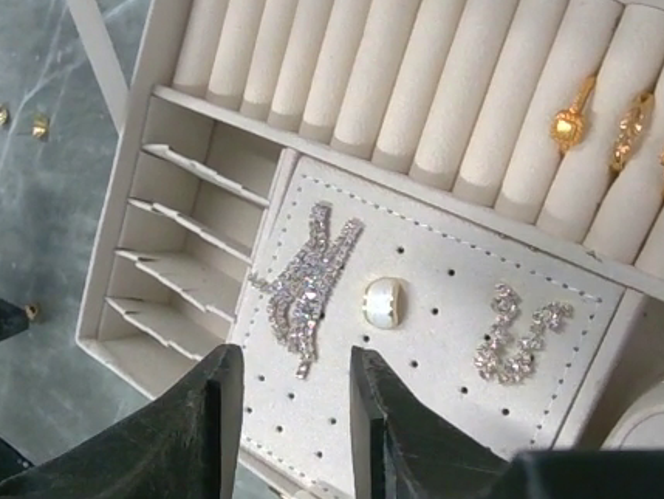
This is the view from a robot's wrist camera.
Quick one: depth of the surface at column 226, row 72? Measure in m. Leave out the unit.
0.231

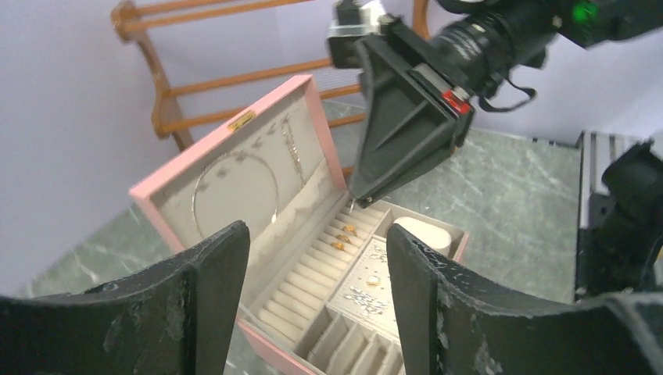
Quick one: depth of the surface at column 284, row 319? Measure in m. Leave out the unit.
0.361

